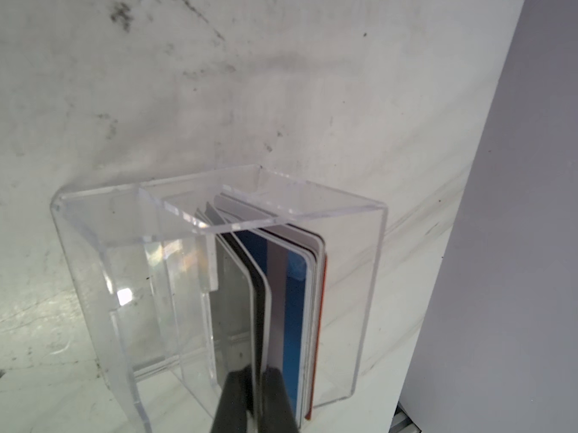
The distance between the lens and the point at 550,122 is 11.0 inches.
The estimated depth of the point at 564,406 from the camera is 12.0 inches.
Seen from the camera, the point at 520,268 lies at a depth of 12.4 inches.
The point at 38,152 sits 3.8 inches from the camera.
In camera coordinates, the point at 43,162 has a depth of 3.9 inches.
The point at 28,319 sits 4.5 inches from the camera.
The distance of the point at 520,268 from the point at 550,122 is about 5.0 inches.
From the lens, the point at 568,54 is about 10.4 inches away.
